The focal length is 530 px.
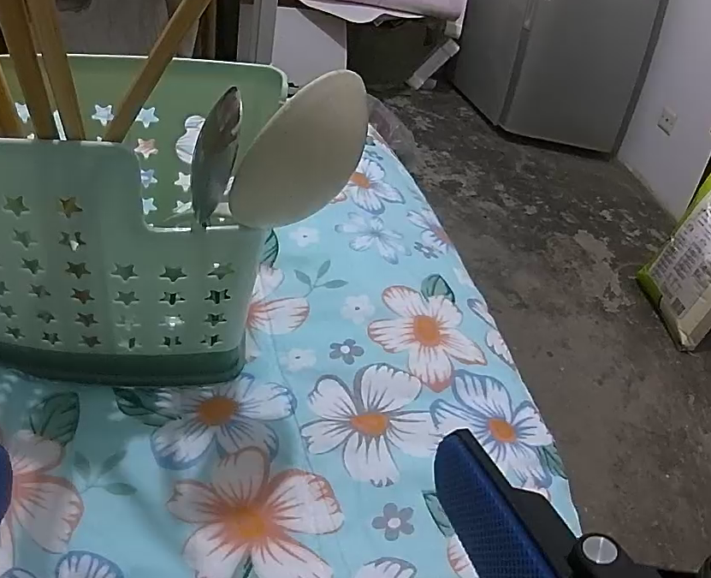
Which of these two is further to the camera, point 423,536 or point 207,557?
point 423,536

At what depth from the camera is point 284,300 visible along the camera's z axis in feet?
0.966

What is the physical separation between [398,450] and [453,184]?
1.384 metres

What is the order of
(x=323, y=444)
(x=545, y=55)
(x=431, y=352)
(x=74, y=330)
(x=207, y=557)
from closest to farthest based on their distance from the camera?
(x=207, y=557), (x=74, y=330), (x=323, y=444), (x=431, y=352), (x=545, y=55)

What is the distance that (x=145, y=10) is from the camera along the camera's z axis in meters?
1.246

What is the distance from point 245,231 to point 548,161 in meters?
1.921

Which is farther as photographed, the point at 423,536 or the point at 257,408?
the point at 257,408

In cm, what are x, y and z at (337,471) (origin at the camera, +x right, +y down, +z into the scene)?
(-0.5, 8.0, 22.3)

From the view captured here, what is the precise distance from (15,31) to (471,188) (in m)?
1.536

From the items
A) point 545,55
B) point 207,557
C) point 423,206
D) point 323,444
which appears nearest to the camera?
point 207,557

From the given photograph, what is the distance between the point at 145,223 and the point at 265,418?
110mm

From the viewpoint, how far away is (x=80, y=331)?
208mm

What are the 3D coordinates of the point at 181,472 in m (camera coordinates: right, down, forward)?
(-0.070, 0.078, 0.203)

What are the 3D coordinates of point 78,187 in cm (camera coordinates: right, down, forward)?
(-8.7, -3.3, 14.9)

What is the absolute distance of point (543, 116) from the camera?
1.864 m

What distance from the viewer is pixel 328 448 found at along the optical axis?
230 mm

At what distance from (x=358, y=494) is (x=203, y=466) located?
69 millimetres

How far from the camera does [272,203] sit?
6.12 inches

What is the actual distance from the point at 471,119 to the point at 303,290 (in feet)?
6.161

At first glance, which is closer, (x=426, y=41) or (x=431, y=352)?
(x=431, y=352)

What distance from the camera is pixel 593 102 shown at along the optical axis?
185.8cm

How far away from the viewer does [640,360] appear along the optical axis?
1.155 meters

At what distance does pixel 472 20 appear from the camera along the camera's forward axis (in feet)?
6.435
